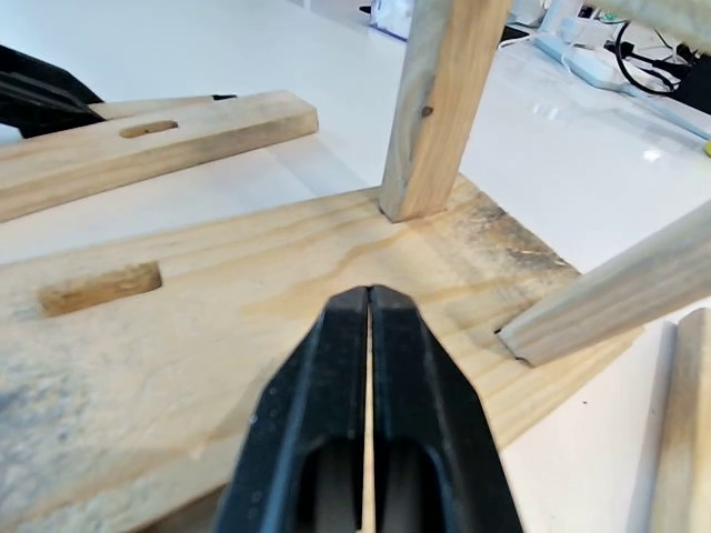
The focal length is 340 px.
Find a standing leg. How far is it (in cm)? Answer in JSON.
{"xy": [440, 107], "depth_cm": 14.1}
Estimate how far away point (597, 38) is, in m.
0.522
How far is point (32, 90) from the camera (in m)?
0.191
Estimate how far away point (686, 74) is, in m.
0.506
